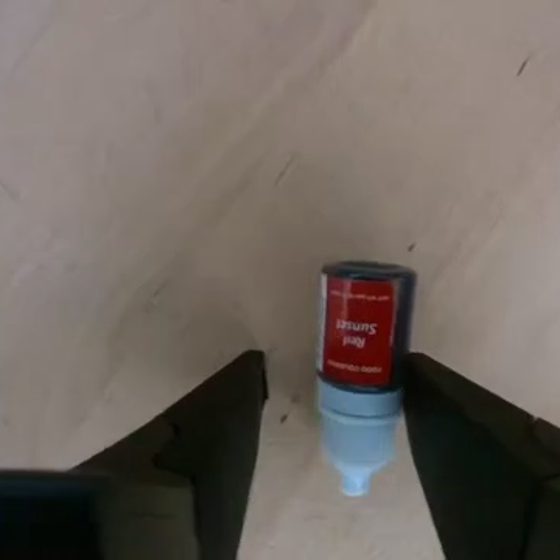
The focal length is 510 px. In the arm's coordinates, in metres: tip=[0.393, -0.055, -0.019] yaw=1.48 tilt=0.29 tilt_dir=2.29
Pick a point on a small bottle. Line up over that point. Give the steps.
Small bottle: pixel (367, 333)
Going straight down, the gripper lands at: (329, 373)
Offset right in the picture ≈ -0.001 m
Offset up in the picture ≈ 0.014 m
Picture right, in the arm's axes = (cos(yaw), sin(yaw)) = (cos(1.48), sin(1.48)) = (0.091, 0.996)
Picture up, in the arm's axes = (-sin(yaw), cos(yaw)) = (-0.996, 0.091)
Move = offset right · picture right + offset up · picture up = -0.001 · (0.091, 0.996) + 0.014 · (-0.996, 0.091) = (-0.014, 0.000) m
Target = tip + move = (0.393, -0.055) + (-0.014, 0.000) = (0.379, -0.055) m
Distance to move = √((-0.014)² + 0.000²) = 0.014 m
Already lined up (within 0.02 m)? 0.014 < 0.02, so yes
